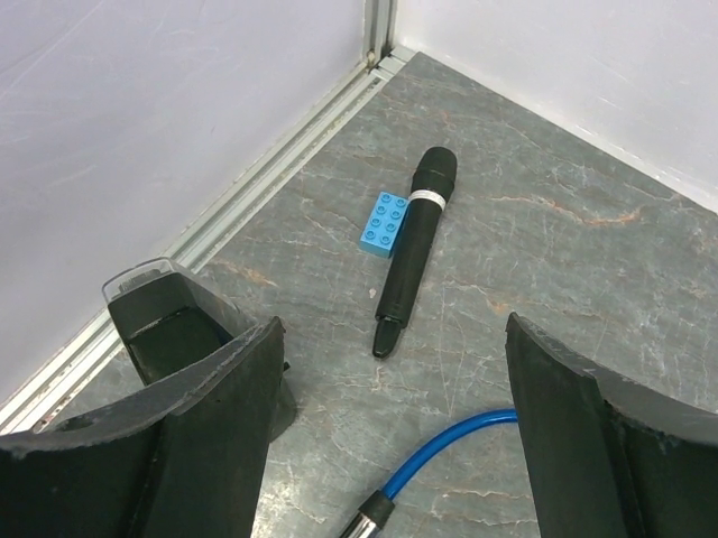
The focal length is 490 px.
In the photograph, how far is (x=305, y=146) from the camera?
569mm

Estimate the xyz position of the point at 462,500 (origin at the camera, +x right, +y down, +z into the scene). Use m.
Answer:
(0.086, 0.191, 0.392)

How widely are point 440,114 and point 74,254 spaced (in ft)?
1.35

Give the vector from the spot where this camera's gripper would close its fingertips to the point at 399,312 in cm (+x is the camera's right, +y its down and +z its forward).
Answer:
(2.6, 2.0, 28.8)

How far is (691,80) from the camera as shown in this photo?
46.7 centimetres

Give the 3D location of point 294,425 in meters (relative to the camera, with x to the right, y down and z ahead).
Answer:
(-0.054, 0.133, 0.417)

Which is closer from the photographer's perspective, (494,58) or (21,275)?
(21,275)

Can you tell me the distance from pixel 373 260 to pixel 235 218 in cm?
15.0

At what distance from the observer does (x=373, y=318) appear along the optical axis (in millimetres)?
463

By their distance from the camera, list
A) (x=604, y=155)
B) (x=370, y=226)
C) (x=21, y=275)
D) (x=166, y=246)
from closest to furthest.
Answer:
(x=21, y=275) → (x=370, y=226) → (x=166, y=246) → (x=604, y=155)

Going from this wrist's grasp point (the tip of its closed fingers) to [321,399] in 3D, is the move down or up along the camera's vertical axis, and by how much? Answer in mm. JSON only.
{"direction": "down", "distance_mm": 95}

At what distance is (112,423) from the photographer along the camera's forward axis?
0.08m

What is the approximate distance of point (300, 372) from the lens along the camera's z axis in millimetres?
437

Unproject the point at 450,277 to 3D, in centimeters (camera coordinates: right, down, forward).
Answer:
(9.3, 0.9, 48.6)

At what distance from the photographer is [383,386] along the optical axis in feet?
1.42

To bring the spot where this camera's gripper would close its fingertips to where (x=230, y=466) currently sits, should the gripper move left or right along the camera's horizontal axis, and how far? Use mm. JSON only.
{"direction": "left", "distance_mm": 38}

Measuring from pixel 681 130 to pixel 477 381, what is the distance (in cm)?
36.8

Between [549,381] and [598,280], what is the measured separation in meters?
0.44

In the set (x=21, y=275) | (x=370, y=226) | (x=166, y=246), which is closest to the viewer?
(x=21, y=275)

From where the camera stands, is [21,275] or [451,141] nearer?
[21,275]

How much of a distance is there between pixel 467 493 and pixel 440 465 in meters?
0.03

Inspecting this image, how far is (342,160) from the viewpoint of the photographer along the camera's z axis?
21.54 inches

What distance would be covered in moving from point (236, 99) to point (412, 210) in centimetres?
21.0

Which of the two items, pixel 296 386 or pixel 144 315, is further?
pixel 296 386

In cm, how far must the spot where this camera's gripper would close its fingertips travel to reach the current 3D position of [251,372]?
4.8

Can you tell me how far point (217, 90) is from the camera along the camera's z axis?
1.543ft

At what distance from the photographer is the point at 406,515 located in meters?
0.39
